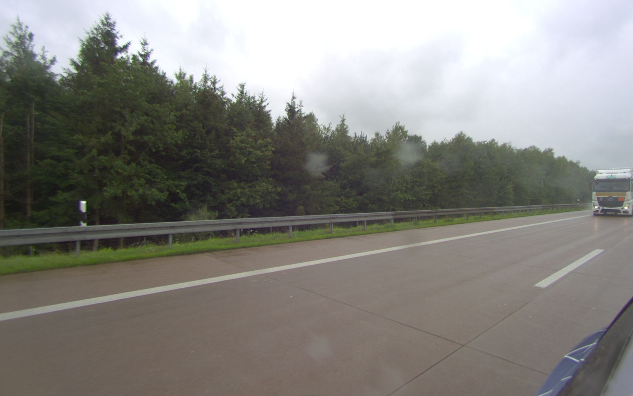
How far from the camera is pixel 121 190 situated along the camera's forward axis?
21801mm

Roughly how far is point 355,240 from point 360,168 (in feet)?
91.9

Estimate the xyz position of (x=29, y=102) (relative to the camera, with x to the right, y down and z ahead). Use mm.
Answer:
(-18070, -5628, 20916)

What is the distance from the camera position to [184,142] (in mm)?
23956

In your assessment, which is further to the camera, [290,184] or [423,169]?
[423,169]

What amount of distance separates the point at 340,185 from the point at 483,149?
1422 inches

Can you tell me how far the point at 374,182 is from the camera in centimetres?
3750

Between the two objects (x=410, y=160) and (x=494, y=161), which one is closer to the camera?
(x=410, y=160)

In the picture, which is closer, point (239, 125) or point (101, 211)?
point (101, 211)

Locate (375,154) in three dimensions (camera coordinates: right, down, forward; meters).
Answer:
(7.77, -4.71, 40.02)

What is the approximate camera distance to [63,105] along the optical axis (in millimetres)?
21131

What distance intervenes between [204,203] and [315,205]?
10491 millimetres

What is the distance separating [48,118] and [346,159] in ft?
95.8

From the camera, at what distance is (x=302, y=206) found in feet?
93.3

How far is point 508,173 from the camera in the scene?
62230 millimetres

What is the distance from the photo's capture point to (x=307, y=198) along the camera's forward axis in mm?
30360

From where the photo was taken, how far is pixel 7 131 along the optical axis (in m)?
18.3

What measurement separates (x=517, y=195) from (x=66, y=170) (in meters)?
71.4

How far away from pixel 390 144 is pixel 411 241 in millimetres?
30373

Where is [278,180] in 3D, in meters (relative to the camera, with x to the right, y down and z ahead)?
(-3.12, -1.24, 30.28)

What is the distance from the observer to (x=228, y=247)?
9046mm

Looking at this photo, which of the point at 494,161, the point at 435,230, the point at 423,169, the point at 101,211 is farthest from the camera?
the point at 494,161

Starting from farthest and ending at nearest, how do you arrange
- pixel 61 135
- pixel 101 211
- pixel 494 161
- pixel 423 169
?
pixel 494 161 → pixel 423 169 → pixel 101 211 → pixel 61 135
